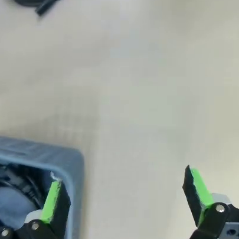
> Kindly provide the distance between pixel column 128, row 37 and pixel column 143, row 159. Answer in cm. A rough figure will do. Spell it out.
Twenty centimetres
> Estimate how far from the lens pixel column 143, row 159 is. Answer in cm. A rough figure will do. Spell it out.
Thirty-four centimetres
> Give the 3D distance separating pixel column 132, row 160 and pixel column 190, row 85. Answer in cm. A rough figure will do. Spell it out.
Fifteen centimetres
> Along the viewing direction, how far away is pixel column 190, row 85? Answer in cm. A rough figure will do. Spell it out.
Thirty-three centimetres
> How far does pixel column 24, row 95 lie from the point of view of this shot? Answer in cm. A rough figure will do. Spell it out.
Thirty-three centimetres
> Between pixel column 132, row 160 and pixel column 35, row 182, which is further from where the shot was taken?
Pixel column 132, row 160
